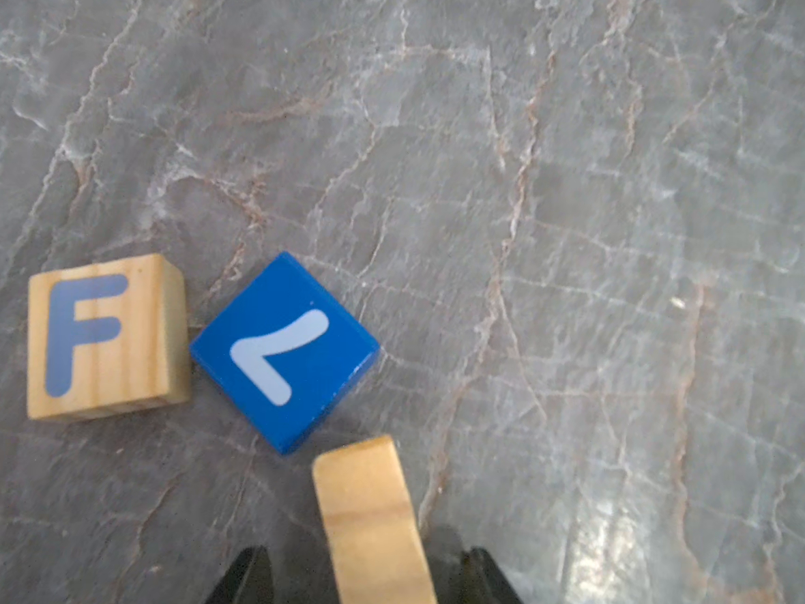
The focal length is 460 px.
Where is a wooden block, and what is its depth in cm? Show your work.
Pixel: (379, 564)
Endpoints: (332, 560), (420, 540)
Apparent size = sqrt((420 - 332)**2 + (560 - 540)**2) = 90 px
Real size ~ 1.7 cm
Depth = focal length * real size / apparent size = 460 * 1.7 / 90 = 8.7 cm
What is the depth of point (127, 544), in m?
0.101
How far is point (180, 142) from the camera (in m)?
0.125
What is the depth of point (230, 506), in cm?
10.2
